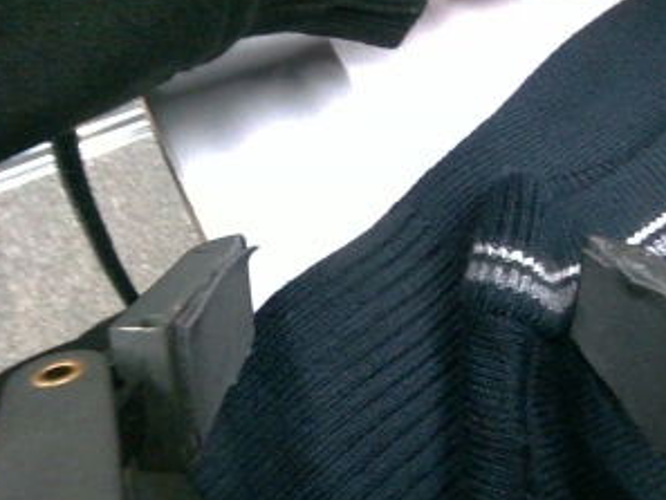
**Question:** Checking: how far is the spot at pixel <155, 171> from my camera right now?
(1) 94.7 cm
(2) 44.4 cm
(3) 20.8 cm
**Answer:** (1) 94.7 cm

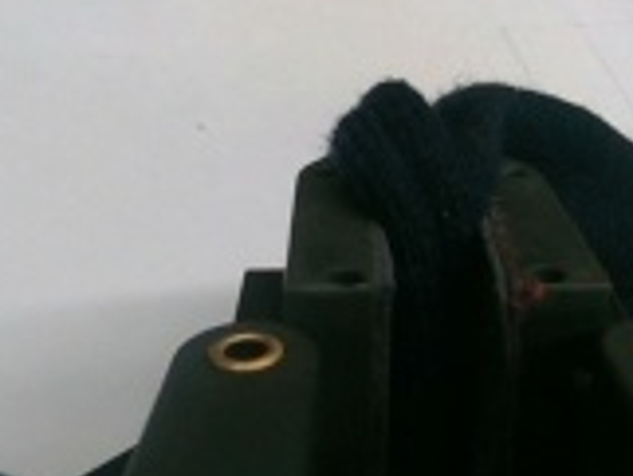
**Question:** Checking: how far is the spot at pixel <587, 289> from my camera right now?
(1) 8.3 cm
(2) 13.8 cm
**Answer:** (1) 8.3 cm

